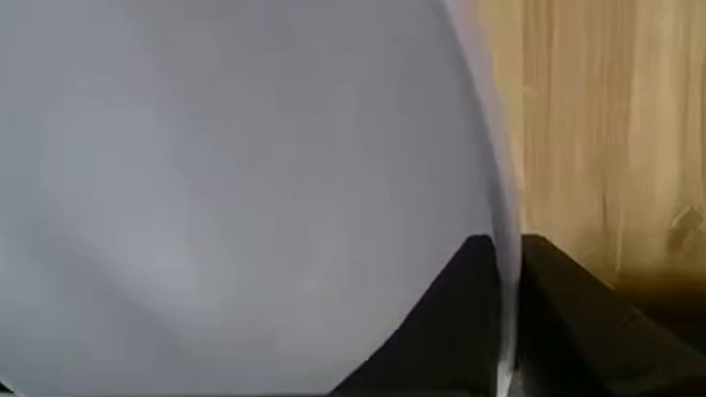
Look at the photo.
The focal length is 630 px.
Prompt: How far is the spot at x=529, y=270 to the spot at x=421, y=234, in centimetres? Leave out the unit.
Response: 2.8

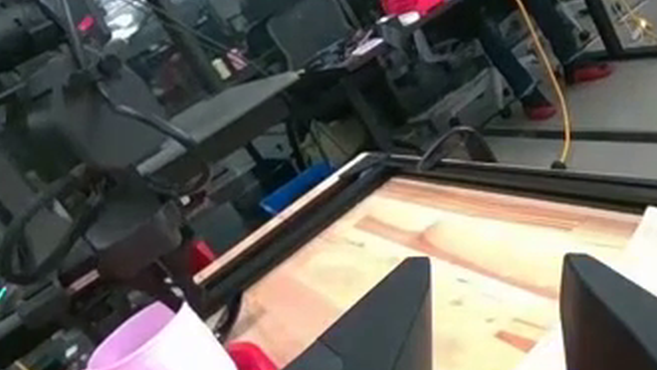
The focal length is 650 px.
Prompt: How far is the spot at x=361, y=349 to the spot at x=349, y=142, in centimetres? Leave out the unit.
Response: 346.4

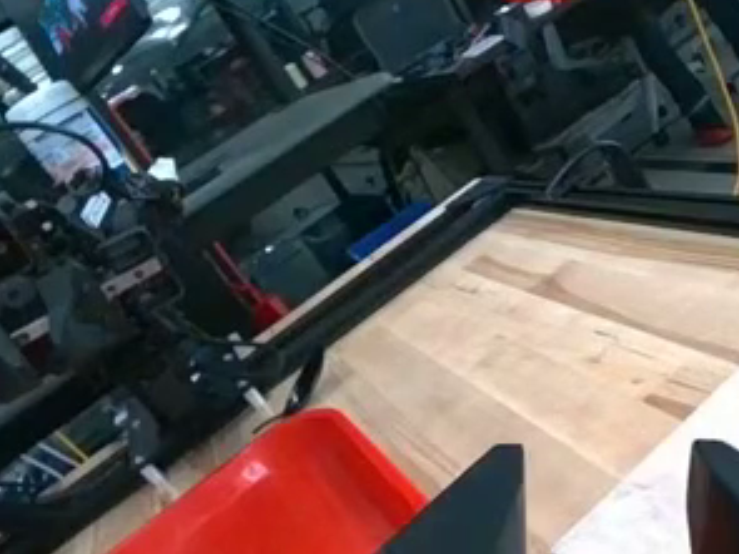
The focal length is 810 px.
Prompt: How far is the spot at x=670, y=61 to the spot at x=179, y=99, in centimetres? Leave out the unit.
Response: 195.9

